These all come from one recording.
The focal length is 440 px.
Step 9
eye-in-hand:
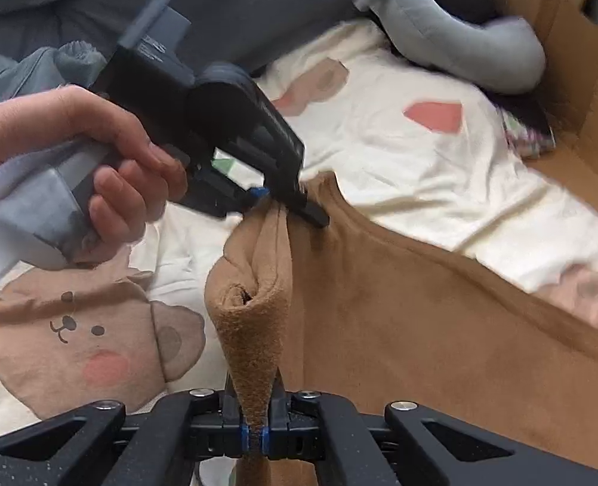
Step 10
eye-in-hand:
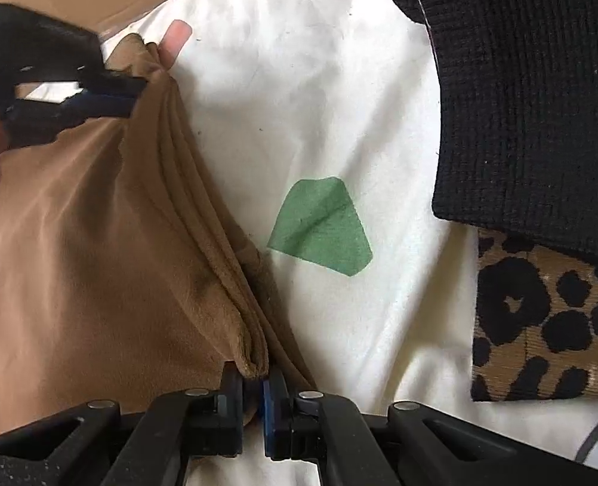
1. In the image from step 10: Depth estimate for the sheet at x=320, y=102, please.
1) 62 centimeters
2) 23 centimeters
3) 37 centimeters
2) 23 centimeters
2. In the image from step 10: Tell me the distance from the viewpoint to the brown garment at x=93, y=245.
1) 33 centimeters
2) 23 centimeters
2) 23 centimeters
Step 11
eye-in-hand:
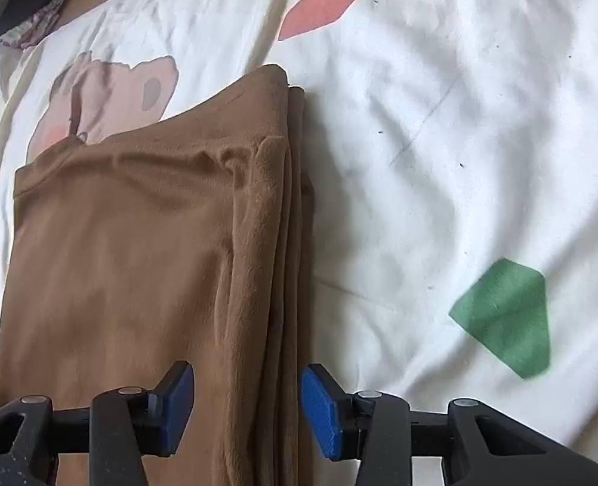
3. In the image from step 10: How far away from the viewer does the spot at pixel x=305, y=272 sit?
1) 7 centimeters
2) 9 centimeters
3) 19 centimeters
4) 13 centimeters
3) 19 centimeters
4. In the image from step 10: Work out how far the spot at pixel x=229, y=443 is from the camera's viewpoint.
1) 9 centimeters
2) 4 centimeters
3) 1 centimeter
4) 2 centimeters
1) 9 centimeters
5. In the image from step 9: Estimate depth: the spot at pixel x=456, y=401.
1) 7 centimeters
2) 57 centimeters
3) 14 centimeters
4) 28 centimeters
4) 28 centimeters
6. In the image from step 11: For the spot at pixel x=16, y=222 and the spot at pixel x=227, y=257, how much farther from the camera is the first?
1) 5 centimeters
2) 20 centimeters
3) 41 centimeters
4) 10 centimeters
4) 10 centimeters
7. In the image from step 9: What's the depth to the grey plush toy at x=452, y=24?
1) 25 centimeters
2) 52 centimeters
2) 52 centimeters
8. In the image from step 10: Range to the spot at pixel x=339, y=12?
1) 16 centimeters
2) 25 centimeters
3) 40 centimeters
2) 25 centimeters
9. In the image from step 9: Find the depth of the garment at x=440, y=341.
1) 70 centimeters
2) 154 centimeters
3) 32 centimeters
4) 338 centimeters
3) 32 centimeters
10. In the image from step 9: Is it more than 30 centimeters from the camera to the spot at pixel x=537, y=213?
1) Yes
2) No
1) Yes
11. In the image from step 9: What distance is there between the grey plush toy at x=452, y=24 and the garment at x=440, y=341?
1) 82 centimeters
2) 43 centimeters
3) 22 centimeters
2) 43 centimeters
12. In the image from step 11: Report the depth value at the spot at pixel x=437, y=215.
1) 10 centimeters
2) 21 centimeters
2) 21 centimeters
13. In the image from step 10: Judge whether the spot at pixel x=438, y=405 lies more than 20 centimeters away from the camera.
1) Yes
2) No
2) No
